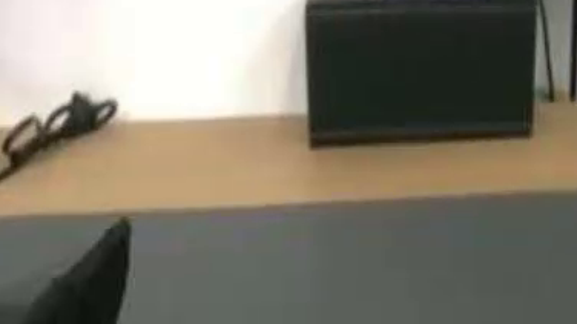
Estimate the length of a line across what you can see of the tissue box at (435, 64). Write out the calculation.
Physical size ≈ 20.0 cm
Endpoints: (308, 67), (533, 63)
Size in the image = √((533 − 308)² + (67 − 63)²) = 225 px
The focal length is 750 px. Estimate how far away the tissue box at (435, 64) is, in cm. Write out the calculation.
Distance = focal length × physical size ÷ size in the image = 750 × 20.0 ÷ 225 = 66.7 cm
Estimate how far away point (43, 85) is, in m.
0.781
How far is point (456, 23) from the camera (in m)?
0.655
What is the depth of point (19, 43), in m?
0.769
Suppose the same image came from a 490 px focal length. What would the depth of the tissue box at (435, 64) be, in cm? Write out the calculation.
Distance = focal length × physical size ÷ size in the image = 490 × 20.0 ÷ 225 = 43.6 cm
